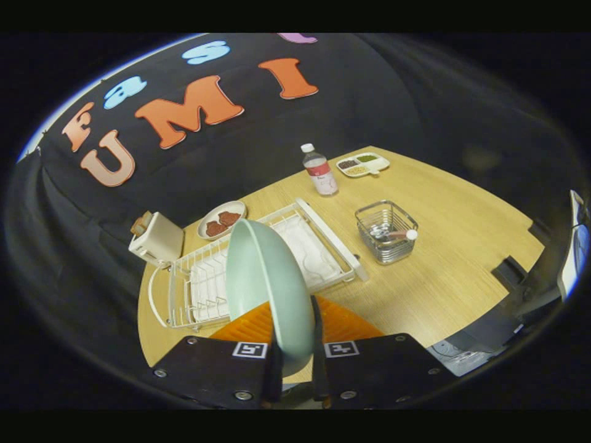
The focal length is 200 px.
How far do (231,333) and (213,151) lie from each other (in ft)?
2.291

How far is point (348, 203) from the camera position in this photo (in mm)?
516

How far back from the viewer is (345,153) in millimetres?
784

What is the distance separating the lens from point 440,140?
67.7 cm

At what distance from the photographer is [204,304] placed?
16.50 inches

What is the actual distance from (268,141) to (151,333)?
85.0 cm

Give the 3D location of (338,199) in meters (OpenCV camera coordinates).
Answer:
(0.119, -0.071, 0.543)

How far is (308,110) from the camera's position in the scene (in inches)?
24.43

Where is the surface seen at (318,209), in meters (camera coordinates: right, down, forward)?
(0.063, -0.038, 0.543)

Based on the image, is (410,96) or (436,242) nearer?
(436,242)

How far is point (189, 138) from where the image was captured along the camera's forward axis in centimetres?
56.6

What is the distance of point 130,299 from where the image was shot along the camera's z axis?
0.523m

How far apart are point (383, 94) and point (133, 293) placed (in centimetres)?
135.9

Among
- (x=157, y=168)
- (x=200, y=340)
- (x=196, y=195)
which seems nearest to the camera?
(x=200, y=340)

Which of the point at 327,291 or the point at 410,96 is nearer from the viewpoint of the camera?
the point at 327,291

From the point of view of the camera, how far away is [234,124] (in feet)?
1.931

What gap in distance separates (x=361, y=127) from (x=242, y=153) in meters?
0.488

